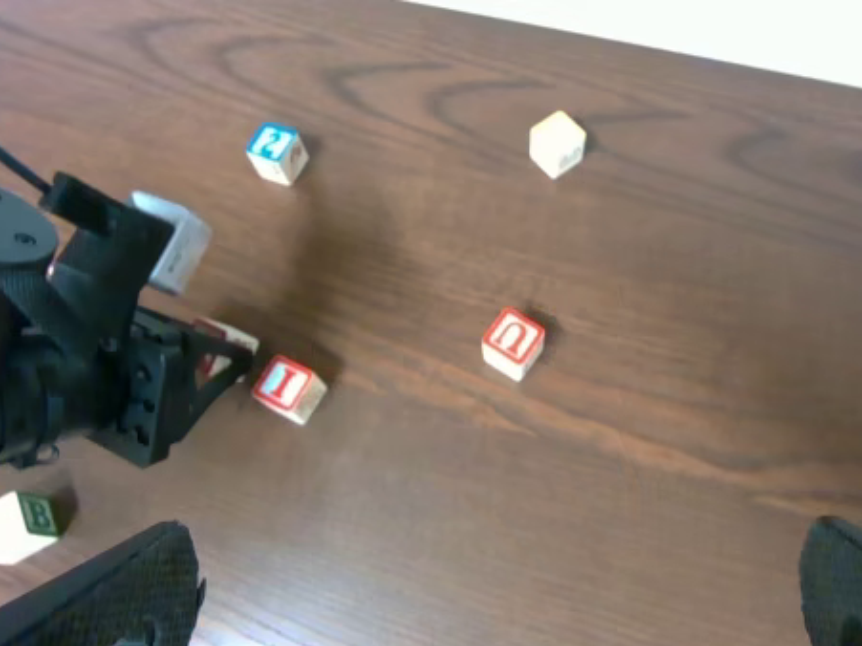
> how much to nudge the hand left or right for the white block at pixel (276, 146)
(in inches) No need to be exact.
Left: 6 in
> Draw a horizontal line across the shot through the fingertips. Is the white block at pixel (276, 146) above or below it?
Above
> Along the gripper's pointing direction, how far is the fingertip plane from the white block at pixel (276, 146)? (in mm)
403 mm
